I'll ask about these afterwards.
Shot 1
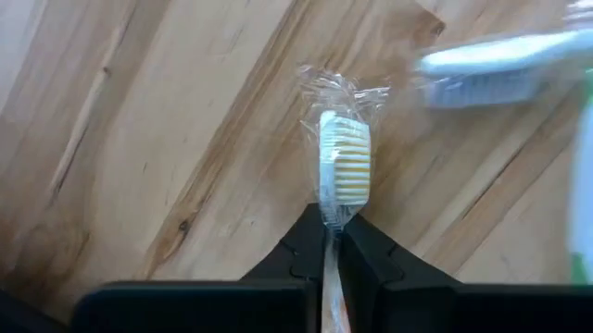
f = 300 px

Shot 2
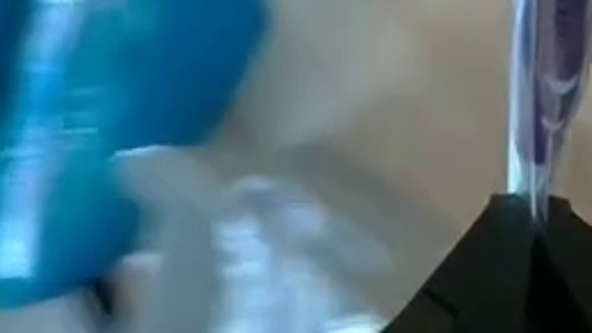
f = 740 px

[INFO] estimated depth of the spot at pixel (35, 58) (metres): 0.35
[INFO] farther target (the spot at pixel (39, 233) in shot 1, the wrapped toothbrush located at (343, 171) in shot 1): spot at pixel (39, 233) in shot 1
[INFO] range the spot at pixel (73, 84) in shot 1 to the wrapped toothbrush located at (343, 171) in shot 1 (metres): 0.09
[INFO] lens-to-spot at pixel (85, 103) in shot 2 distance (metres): 0.33
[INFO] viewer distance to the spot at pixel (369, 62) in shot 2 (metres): 0.30
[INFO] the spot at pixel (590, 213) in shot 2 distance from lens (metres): 0.24
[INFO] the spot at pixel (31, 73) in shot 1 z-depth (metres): 0.10
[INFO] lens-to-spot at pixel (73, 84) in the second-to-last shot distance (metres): 0.10
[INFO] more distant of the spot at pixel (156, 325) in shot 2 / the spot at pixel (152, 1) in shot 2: spot at pixel (156, 325) in shot 2
